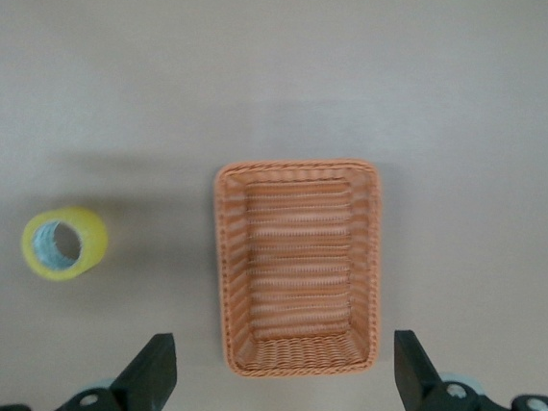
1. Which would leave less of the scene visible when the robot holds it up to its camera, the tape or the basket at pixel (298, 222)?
the basket
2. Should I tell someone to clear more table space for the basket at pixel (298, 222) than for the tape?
yes
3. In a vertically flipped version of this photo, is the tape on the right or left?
left
